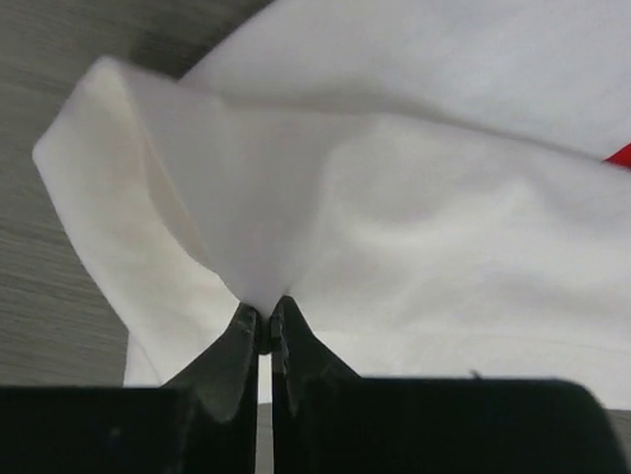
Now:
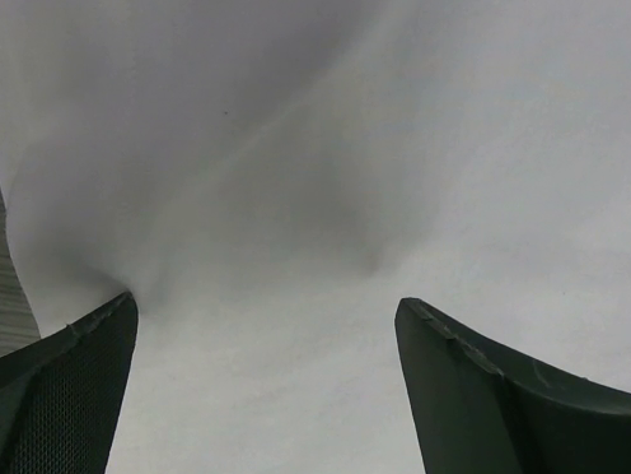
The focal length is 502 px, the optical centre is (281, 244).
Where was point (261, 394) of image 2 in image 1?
hidden
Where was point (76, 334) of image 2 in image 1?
on the gripper
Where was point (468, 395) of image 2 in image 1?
on the gripper
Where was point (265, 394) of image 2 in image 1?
hidden
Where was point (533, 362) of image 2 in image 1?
on the gripper
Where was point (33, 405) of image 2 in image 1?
on the gripper
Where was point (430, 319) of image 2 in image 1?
on the gripper
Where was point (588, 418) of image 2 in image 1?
on the gripper
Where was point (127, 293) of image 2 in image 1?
moved
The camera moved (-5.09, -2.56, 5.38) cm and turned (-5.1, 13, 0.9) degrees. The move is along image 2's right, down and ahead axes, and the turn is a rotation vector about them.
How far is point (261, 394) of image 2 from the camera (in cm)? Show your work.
Same point in image 1: hidden, so can't triangulate
Depth ≈ 19.1 cm
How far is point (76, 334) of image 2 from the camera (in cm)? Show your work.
Same point in image 1: it moves with the camera, so can't triangulate
Depth ≈ 11.1 cm
